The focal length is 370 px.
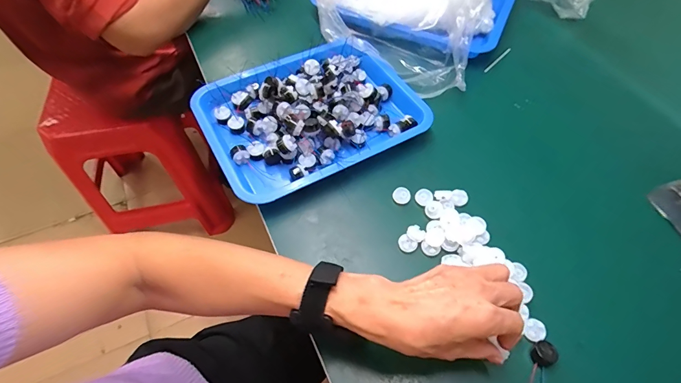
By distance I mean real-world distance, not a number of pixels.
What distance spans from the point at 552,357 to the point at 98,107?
973 millimetres

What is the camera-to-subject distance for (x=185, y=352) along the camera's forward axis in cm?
48.7

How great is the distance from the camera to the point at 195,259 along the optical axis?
0.292 m

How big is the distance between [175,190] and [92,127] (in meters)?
0.590

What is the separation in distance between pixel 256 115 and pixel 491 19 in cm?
43.8

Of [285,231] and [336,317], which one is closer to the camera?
[336,317]

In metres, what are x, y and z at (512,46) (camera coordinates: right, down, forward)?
(0.297, -0.250, 0.636)

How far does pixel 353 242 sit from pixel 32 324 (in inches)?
11.24

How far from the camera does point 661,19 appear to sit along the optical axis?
2.426ft

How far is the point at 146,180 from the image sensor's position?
143.2cm

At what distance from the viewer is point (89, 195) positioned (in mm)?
1020

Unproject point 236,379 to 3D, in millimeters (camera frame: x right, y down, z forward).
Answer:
(-137, 248, 484)

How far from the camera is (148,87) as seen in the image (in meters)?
0.809

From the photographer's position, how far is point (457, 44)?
553 millimetres

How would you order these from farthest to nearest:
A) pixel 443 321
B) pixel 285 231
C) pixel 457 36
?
pixel 457 36 > pixel 285 231 > pixel 443 321

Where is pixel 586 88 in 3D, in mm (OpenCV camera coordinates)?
(393, -165, 587)

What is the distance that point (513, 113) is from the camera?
0.558 m

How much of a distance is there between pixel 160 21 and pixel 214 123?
23.6 centimetres

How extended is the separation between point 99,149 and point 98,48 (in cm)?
31.0

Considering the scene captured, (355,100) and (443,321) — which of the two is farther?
(355,100)

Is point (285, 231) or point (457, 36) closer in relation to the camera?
point (285, 231)

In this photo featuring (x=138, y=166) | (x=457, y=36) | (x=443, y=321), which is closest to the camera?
(x=443, y=321)

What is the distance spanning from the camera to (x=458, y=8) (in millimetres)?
591
